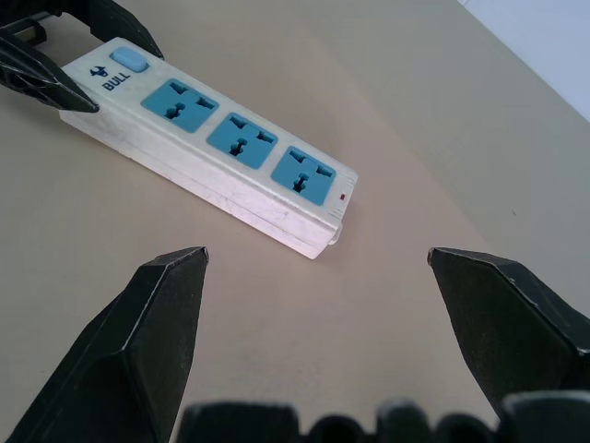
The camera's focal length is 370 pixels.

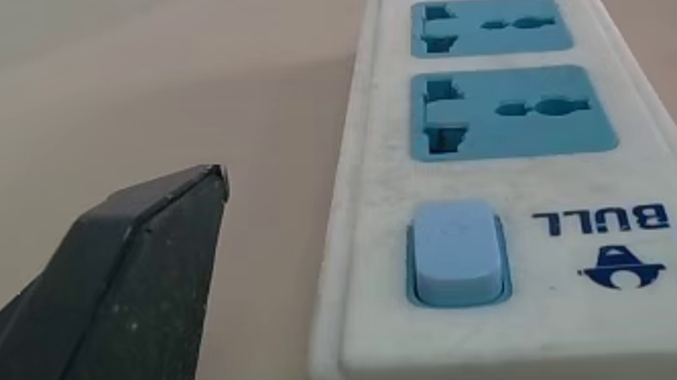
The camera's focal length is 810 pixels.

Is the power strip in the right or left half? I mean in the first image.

left

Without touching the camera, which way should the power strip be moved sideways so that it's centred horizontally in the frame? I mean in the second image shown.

left

